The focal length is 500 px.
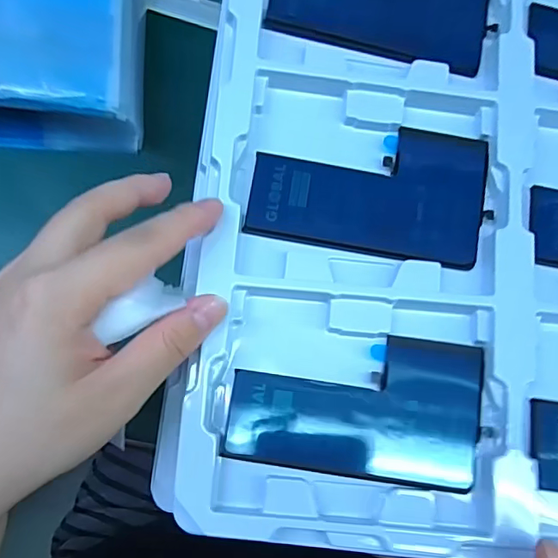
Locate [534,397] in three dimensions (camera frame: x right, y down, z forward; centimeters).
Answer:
(11.4, 5.5, 21.8)

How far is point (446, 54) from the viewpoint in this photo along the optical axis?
0.887 feet

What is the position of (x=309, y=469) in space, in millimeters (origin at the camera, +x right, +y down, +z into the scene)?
(14, 86, 210)

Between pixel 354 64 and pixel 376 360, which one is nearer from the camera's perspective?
pixel 376 360

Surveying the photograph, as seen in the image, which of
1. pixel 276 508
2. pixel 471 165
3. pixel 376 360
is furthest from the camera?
pixel 471 165

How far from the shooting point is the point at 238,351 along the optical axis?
0.224 metres

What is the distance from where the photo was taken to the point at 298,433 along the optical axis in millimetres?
214

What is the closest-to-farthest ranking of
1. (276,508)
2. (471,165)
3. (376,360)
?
1. (276,508)
2. (376,360)
3. (471,165)

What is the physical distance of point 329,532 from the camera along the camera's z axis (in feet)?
0.640

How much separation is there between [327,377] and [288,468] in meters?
0.044

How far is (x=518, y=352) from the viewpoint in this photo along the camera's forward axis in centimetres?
21.6

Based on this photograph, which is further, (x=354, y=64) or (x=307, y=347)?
(x=354, y=64)

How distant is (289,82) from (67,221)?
0.409 ft

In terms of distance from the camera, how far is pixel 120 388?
7.28 inches

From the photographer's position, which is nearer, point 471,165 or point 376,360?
point 376,360

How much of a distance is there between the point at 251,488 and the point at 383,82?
0.656ft

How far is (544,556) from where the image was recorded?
166mm

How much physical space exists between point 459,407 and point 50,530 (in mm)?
426

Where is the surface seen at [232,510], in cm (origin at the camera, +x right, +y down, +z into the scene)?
(-2.0, 10.2, 20.2)

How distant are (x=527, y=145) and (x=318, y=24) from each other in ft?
0.382

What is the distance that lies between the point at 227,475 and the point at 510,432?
0.123 metres

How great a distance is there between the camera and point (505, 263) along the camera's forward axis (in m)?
0.231

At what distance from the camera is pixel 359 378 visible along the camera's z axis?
0.219 metres
